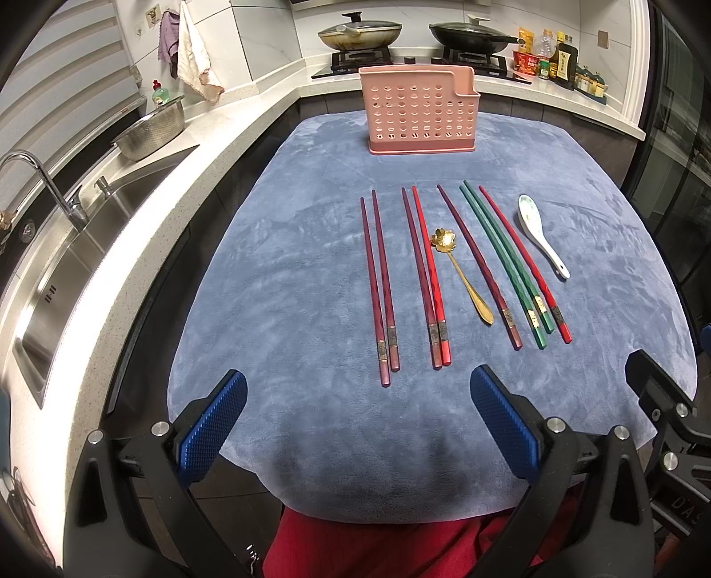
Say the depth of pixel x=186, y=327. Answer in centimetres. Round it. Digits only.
28
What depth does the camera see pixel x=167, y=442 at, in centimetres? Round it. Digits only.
6
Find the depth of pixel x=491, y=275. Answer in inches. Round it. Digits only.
10
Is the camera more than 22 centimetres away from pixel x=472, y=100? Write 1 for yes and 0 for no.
1
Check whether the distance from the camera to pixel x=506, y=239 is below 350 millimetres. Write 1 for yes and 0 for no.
1
